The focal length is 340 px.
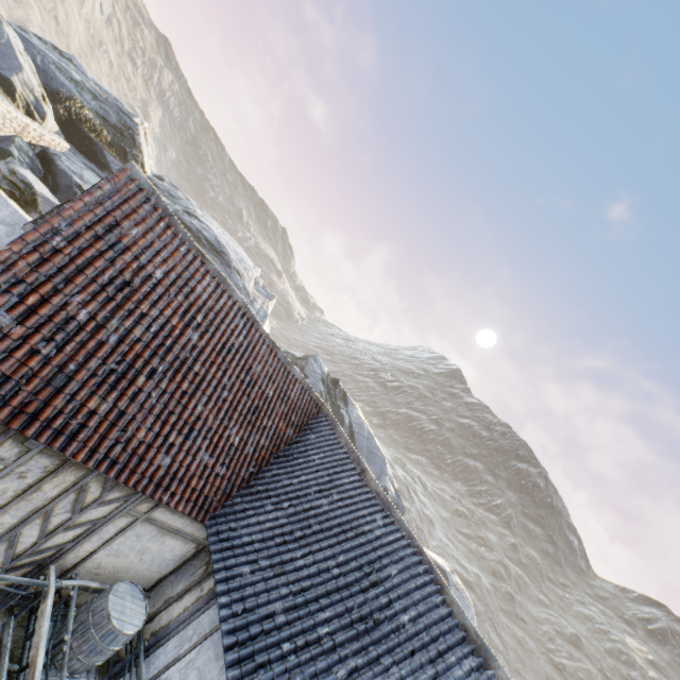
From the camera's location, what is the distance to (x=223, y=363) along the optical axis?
7.43 meters

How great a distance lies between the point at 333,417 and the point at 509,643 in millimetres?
51090

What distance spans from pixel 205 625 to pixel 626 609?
361 ft

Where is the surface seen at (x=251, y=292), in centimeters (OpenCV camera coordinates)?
(-656, -349, 2512)

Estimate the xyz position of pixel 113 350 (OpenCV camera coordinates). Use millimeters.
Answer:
(-3677, 164, 5512)

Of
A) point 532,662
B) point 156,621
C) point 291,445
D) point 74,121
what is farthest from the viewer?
point 532,662

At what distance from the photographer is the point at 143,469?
5781 millimetres

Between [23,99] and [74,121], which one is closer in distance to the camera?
[23,99]

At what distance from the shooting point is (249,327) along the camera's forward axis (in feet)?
27.2

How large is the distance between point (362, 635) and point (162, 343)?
19.9 ft

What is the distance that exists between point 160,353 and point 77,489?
2.43 m

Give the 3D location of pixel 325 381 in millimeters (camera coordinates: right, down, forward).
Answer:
(-1158, 3387, 27438)

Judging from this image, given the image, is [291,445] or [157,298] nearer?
[157,298]

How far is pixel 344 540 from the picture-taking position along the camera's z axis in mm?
6980

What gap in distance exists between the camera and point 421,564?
6.81m

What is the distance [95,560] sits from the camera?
616cm

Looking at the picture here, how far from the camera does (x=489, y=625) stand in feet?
132

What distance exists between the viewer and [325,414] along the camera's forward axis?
10.5 m

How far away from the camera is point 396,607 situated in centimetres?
603

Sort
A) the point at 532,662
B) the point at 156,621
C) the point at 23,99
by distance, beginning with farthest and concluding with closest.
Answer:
the point at 532,662, the point at 23,99, the point at 156,621

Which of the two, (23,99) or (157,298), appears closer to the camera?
(157,298)

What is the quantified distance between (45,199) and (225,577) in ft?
43.1

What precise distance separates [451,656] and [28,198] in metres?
17.0
